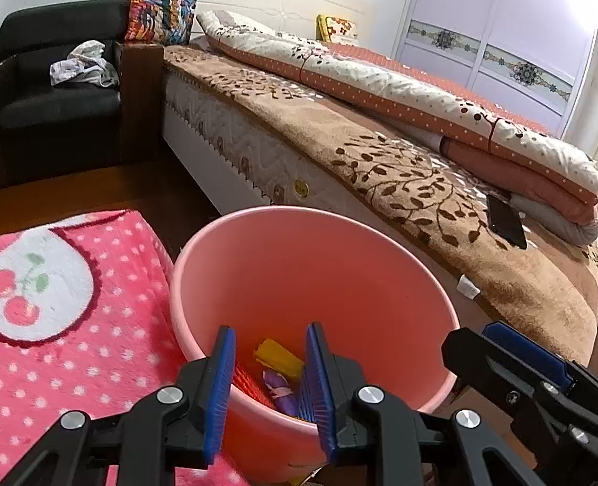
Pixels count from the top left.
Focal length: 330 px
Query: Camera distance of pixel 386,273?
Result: 31.4 cm
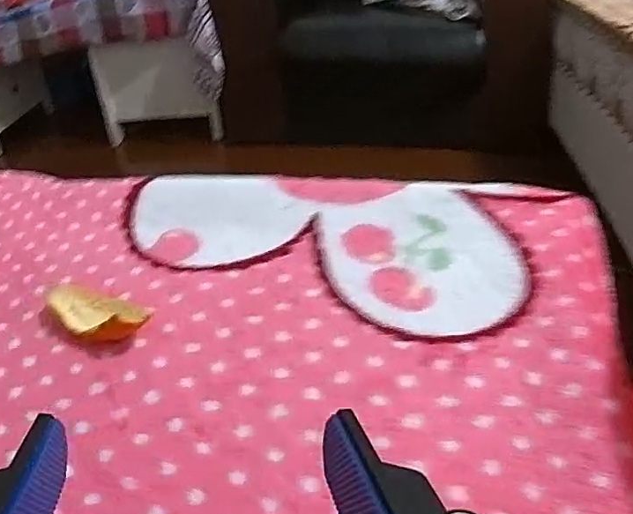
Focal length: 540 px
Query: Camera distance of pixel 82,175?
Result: 152.9 cm
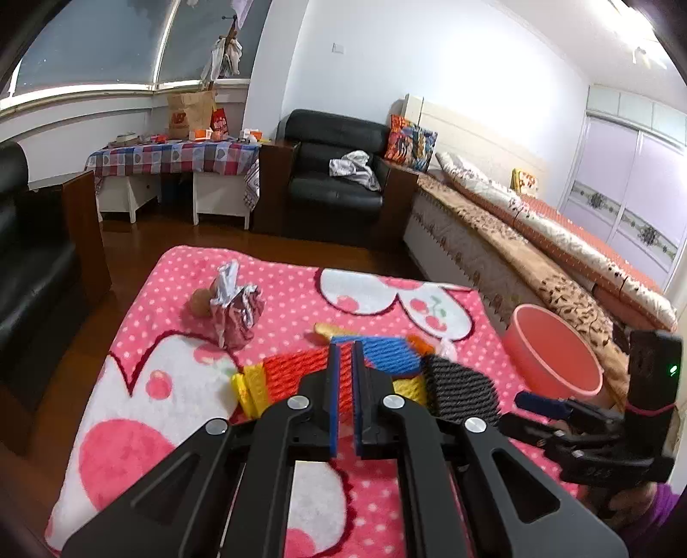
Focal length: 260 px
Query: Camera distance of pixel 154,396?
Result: 18.0 cm
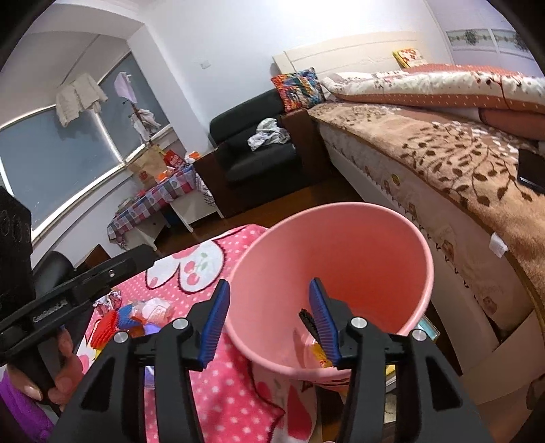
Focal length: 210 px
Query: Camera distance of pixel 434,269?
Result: 39.7 cm
